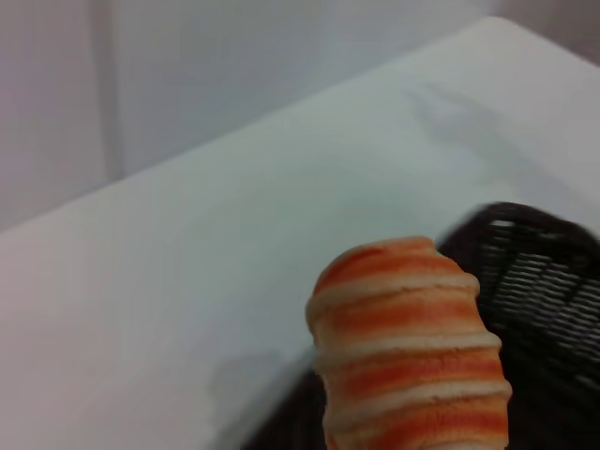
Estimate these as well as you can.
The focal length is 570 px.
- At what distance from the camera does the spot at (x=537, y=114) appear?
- Roughly 75.4cm.
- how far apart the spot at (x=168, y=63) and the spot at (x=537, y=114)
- Roughly 48.4cm.
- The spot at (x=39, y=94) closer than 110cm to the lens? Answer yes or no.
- Yes.
